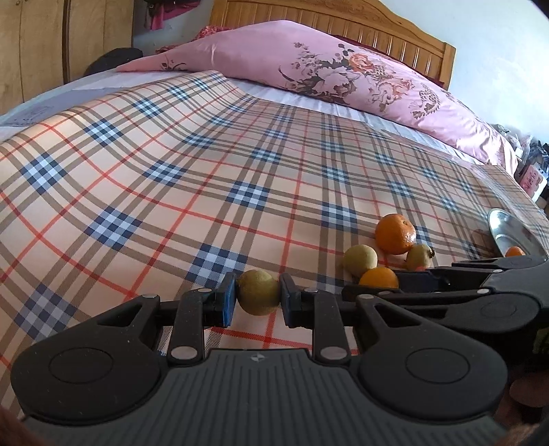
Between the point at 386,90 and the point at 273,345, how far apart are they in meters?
0.81

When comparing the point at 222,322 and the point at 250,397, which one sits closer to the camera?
the point at 250,397

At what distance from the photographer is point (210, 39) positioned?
0.68m

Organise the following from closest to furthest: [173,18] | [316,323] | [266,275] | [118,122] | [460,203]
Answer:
[316,323] → [266,275] → [118,122] → [460,203] → [173,18]

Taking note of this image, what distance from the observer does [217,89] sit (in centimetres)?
52.1

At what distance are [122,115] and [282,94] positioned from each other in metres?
0.53

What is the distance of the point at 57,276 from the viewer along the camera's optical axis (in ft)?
0.46

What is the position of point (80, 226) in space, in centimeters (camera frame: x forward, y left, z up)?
(18.0, 15.6, -0.8)

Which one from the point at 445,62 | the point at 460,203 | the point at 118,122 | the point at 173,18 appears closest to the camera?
the point at 118,122

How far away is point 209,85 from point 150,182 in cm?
35.3

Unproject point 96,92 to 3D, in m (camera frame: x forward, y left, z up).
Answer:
(0.559, 0.475, 0.360)

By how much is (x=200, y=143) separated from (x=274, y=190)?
0.14m

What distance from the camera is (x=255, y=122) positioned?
17.82 inches

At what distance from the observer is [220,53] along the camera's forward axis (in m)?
0.68

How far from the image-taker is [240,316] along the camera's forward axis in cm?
16.4

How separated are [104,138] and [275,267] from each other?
0.24m

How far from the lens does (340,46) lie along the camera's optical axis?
68.8cm

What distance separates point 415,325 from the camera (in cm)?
6.4

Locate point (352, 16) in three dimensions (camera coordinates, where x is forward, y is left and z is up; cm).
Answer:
(136.1, -67.4, 147.9)

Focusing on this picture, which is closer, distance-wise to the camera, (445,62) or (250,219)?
(250,219)

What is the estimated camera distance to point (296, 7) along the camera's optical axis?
55.33 inches

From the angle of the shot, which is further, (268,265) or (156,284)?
(268,265)

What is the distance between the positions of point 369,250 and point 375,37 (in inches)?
77.88
